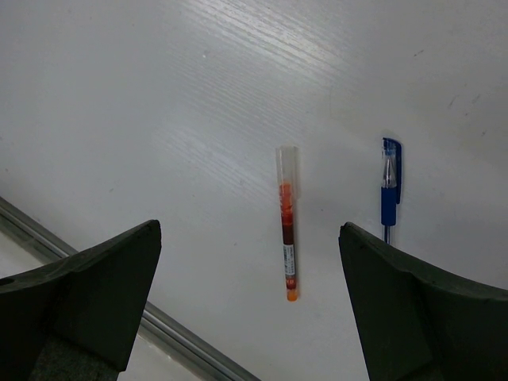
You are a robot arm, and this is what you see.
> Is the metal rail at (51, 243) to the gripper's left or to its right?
Left.
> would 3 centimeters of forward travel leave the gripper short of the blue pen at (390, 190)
Yes.
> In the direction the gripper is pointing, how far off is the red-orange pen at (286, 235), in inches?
2.3 inches.
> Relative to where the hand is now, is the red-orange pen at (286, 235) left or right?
Right.
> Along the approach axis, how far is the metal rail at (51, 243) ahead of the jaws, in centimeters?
11.4 centimeters.
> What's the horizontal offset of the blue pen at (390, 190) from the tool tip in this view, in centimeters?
Right by 9.9 centimeters.
